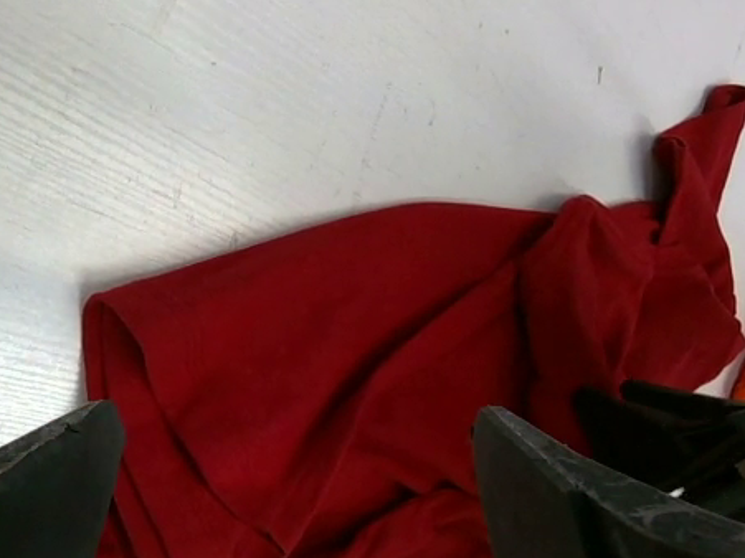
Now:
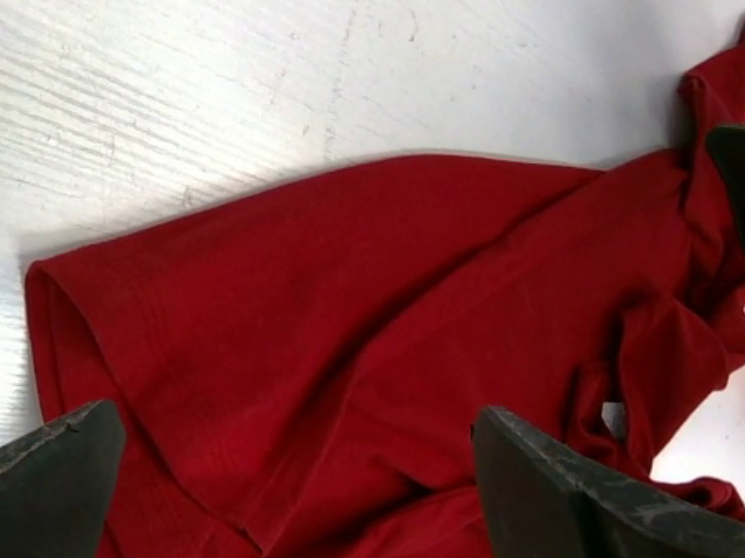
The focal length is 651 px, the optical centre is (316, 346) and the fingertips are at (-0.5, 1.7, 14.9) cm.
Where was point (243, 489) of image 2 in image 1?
[266, 497]
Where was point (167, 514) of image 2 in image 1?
[204, 518]
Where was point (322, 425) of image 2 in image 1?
[337, 440]
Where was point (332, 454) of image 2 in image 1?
[345, 466]
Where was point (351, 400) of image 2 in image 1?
[362, 418]
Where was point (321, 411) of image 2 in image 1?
[336, 428]
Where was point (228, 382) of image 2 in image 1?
[255, 402]
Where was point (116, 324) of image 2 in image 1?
[161, 349]
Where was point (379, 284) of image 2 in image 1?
[388, 318]
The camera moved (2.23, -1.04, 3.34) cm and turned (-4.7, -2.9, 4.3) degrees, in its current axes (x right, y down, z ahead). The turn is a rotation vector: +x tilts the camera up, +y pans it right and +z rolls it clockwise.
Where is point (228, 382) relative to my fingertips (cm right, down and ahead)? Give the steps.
In image 1: (255, 402)
Lens distortion: small
With the camera's turn undone = (255, 402) rotated by (4.7, 2.9, -4.3) degrees = (291, 352)
Disparity in x = 291 − 228 = 63 px
Pixels from centre = 291 − 316 = -25 px
Depth = (focal length × move right − pixels from centre × move ahead) / disparity = (651 × 2.23 − (-25) × 3.34) / 63 = (1451.73 − (-83.5)) / 63 = 1535.23 / 63 = 24.4 cm
Right of the camera = (x − centre x) × depth / focal length = (228 − 316) × 24.4 / 651 = -3.3 cm
Down from the camera = (y − centre y) × depth / focal length = (382 − 346) × 24.4 / 651 = 1.3 cm
Offset = (right, down, depth) − fingertips = (-3.3, 1.3, 24.4) − (-0.5, 1.7, 14.9) = (-2.8, -0.4, 9.5) cm
Between the fingers? no
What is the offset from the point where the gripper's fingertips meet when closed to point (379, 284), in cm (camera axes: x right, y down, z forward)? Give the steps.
In image 1: (388, 318)
Lens distortion: small
With the camera's turn undone = (388, 318) rotated by (4.7, 2.9, -4.3) degrees = (418, 257)
Disparity in x = 418 − 379 = 39 px
Pixels from centre = 418 − 316 = 102 px
Depth = (focal length × move right − pixels from centre × move ahead) / disparity = (651 × 2.23 − 102 × 3.34) / 39 = (1451.73 − 340.68) / 39 = 1111.05 / 39 = 28.5 cm
Right of the camera = (x − centre x) × depth / focal length = (379 − 316) × 28.5 / 651 = 2.8 cm
Down from the camera = (y − centre y) × depth / focal length = (284 − 346) × 28.5 / 651 = -2.7 cm
Offset = (right, down, depth) − fingertips = (2.8, -2.7, 28.5) − (-0.5, 1.7, 14.9) = (3.3, -4.4, 13.6) cm
Between the fingers? no
